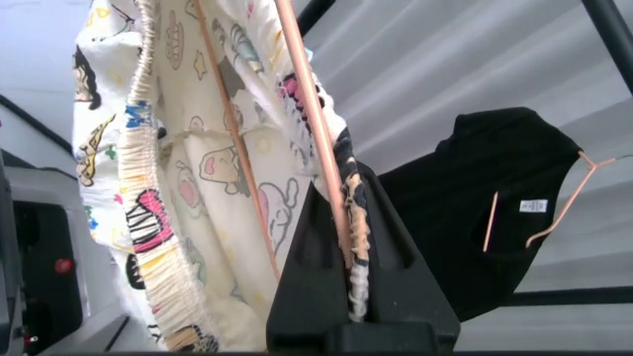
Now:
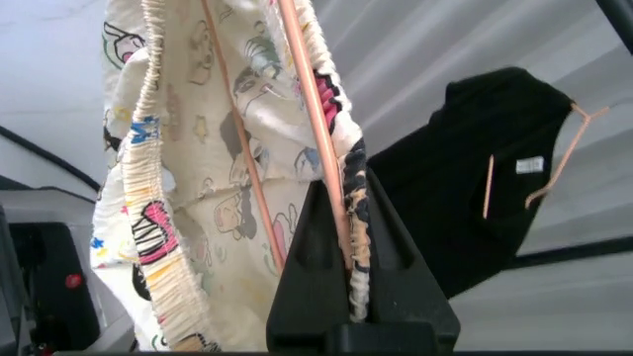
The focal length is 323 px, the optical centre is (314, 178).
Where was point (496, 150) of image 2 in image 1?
[501, 187]
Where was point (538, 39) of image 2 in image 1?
[550, 82]
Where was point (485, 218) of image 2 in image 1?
[484, 252]
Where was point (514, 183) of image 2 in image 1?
[517, 221]
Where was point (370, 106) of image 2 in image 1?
[375, 126]
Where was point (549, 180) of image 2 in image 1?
[552, 222]
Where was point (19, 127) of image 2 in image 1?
[29, 104]
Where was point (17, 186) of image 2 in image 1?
[20, 164]
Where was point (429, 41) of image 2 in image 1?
[443, 70]
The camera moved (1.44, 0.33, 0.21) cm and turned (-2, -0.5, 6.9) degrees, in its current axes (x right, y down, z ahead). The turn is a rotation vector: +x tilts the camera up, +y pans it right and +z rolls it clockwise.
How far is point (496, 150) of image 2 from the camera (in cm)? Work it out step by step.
In image 1: (501, 187)
Lens distortion: small
Corrected for the turn = (501, 187) rotated by (2, 0.5, -6.9) degrees = (504, 153)
Parallax in x = 504 - 496 = 8 px, too small to triangulate
Estimated depth ~ 55.6 cm
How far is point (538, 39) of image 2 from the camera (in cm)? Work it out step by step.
In image 1: (550, 82)
Lens distortion: small
Corrected for the turn = (550, 82) rotated by (2, 0.5, -6.9) degrees = (543, 40)
Parallax in x = 543 - 538 = 5 px, too small to triangulate
Estimated depth ~ 91.7 cm
